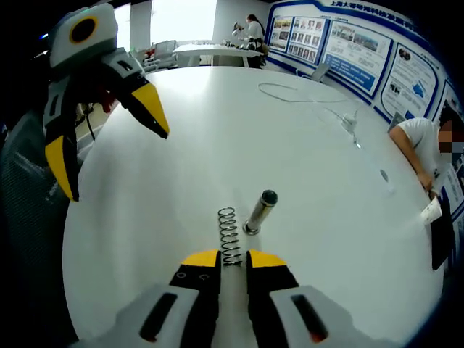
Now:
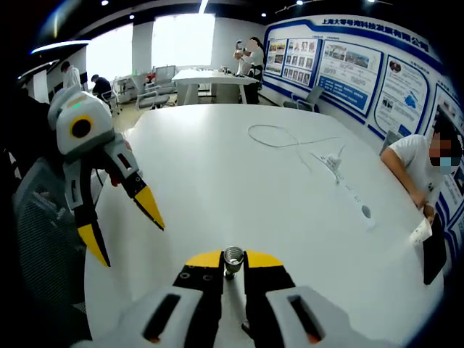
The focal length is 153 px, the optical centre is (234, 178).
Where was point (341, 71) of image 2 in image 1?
[348, 51]
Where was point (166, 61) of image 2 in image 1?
[166, 38]
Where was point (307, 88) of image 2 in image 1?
[312, 65]
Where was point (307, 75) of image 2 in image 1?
[313, 53]
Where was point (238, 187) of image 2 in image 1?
[252, 130]
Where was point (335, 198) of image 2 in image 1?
[354, 155]
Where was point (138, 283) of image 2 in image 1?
[122, 247]
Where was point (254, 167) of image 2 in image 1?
[268, 114]
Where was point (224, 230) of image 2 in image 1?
[239, 172]
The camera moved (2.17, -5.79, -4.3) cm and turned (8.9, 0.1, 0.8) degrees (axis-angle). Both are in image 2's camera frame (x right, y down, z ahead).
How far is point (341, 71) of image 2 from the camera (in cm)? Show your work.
Same point in image 1: (348, 51)
Lens distortion: too large to triangulate
Depth by eye ≈ 144.5 cm
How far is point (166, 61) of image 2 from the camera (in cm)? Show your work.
Same point in image 1: (166, 38)
Lens distortion: too large to triangulate
Depth by eye ≈ 292.2 cm
